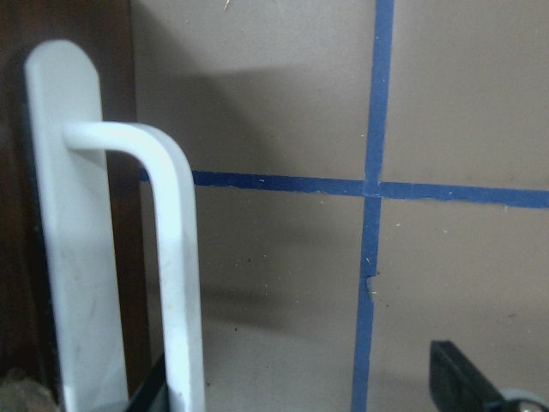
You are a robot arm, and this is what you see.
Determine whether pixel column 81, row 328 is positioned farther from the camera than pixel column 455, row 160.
no

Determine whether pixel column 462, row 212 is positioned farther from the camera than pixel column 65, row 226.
yes

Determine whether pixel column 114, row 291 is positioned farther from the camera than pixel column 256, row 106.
no

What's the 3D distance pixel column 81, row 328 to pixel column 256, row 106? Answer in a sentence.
Between pixel column 81, row 328 and pixel column 256, row 106, the distance is 15.7cm.

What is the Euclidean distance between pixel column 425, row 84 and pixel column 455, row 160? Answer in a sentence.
The Euclidean distance from pixel column 425, row 84 to pixel column 455, row 160 measures 4.6cm.

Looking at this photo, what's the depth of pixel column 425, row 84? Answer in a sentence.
The depth at pixel column 425, row 84 is 22.0cm.

